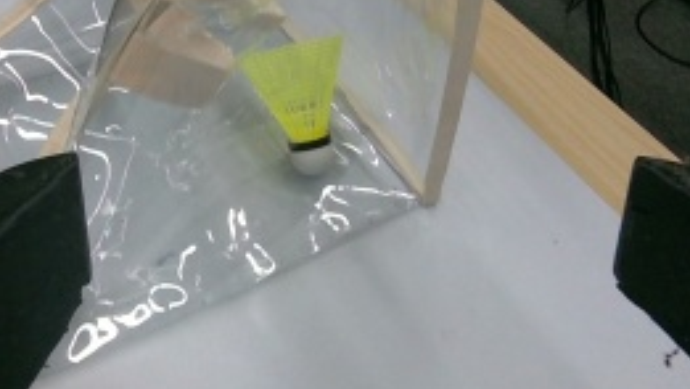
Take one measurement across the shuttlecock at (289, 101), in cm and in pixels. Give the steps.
Physical span ≈ 6.8 cm
Edges: (289, 43), (289, 157)
Apparent span = 157 - 43 = 114 px
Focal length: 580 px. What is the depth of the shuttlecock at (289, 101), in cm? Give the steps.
Distance from the camera = focal length × physical span / apparent span = 580 × 6.8 / 114 = 34.6 cm
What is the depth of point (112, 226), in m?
0.322
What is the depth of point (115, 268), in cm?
30.8
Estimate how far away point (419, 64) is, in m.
0.420
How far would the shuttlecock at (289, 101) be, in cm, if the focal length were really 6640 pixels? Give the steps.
Distance from the camera = focal length × physical span / apparent span = 6640 × 6.8 / 114 = 396.1 cm
